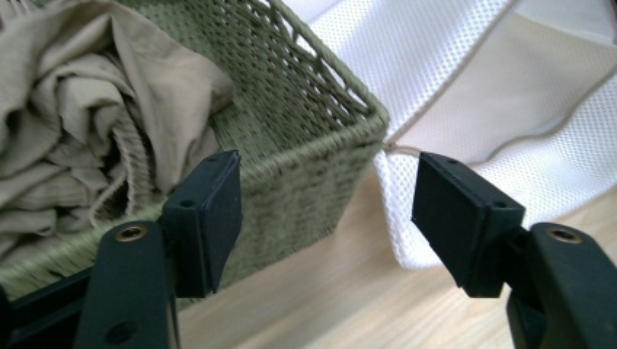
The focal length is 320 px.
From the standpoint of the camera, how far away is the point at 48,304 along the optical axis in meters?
0.060

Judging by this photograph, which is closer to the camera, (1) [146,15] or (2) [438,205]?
(2) [438,205]

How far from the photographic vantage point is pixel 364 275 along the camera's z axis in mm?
226

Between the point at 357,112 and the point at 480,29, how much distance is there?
121 mm

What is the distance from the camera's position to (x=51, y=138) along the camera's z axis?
18.8 centimetres

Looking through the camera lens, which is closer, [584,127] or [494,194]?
[494,194]

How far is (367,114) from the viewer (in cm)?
15.8

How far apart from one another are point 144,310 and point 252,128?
236mm

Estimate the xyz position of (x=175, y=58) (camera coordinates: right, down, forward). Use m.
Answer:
(-0.102, -0.089, 0.241)

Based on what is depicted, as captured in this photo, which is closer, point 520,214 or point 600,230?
point 520,214

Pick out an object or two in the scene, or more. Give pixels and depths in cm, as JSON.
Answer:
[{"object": "beige cloth", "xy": [88, 93], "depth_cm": 17.7}]

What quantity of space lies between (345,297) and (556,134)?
266 millimetres

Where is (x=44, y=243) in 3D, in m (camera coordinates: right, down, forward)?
(-0.175, 0.046, 0.207)

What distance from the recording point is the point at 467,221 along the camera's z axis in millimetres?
78

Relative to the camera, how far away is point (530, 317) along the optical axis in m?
0.065

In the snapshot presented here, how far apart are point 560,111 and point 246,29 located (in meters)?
0.334

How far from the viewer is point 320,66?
0.179m

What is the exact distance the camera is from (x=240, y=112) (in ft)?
0.938
